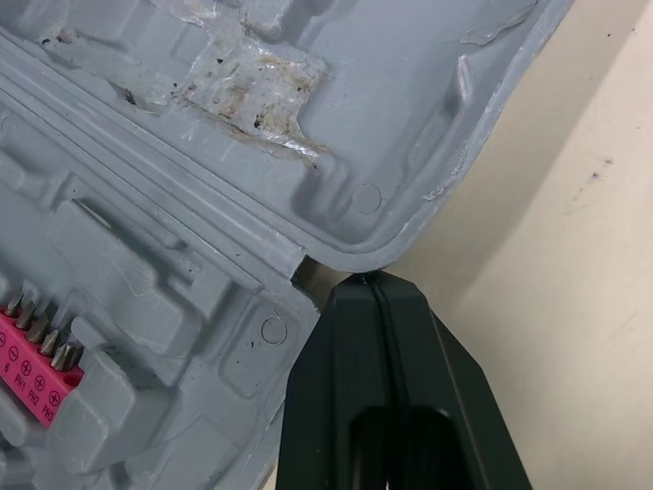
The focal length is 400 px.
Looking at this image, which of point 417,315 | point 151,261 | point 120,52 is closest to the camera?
point 417,315

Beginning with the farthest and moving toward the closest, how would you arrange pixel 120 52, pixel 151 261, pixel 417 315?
pixel 120 52, pixel 151 261, pixel 417 315

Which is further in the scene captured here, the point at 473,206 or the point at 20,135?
the point at 20,135

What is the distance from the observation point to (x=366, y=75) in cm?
11.8

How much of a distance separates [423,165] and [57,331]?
0.129 m

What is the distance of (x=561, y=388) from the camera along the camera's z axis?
0.332 ft

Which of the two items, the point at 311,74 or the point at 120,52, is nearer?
the point at 311,74

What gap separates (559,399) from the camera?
3.98 inches

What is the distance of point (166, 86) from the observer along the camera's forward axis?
138 mm

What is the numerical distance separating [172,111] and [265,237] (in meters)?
0.057

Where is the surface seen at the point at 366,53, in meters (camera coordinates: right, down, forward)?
(0.011, -0.059, 0.119)

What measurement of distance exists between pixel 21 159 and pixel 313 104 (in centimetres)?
12.0

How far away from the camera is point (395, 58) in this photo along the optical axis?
0.116 meters

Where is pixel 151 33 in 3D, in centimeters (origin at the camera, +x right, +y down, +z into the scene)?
(-6.6, -8.0, 14.6)

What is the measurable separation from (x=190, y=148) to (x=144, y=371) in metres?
0.070

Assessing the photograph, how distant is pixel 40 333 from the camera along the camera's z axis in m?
0.133

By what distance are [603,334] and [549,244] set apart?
0.026 m

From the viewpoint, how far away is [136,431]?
0.118 m

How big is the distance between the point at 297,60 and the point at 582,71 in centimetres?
8.2

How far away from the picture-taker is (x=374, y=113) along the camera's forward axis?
0.377 ft

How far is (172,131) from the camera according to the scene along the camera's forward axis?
0.124m

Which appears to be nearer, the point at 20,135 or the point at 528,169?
the point at 528,169

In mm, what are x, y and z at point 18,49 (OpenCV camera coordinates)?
(-112, -72, 142)
